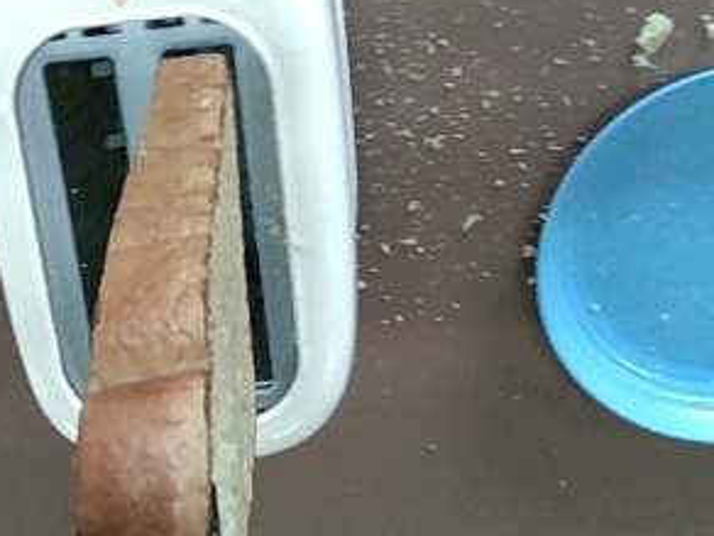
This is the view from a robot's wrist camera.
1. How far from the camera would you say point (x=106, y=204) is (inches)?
About 13.1 in.
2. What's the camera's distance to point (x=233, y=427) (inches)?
It's roughly 7.1 in from the lens.
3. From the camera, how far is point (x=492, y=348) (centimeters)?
52.8 cm, roughly.
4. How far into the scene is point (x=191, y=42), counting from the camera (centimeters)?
30.4 cm from the camera.
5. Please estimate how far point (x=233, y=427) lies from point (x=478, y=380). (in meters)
Roughly 0.366 m.
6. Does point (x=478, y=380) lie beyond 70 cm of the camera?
no
